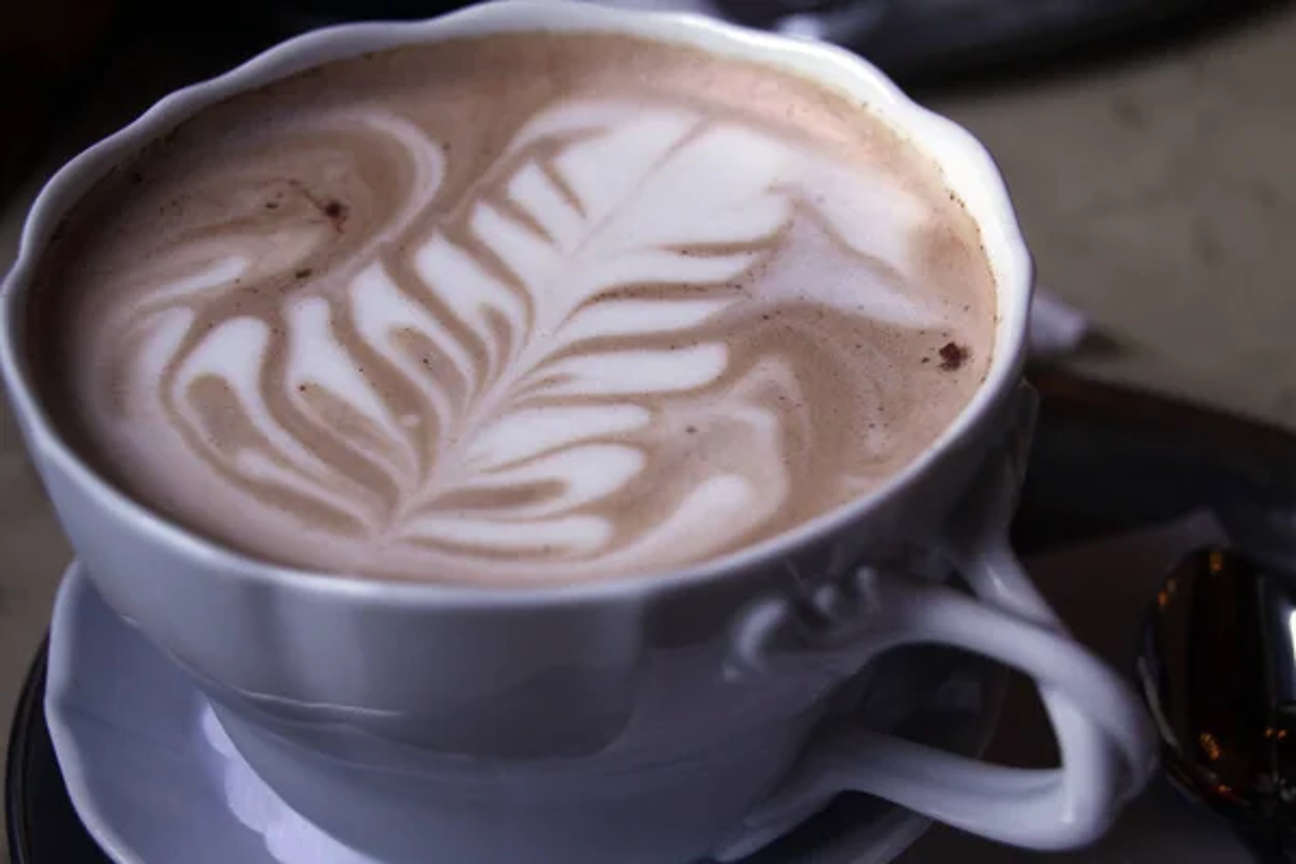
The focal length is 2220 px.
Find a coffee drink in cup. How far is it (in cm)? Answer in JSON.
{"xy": [515, 312], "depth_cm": 22.7}
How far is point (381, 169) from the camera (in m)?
0.244
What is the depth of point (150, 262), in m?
0.229
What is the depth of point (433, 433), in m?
0.211
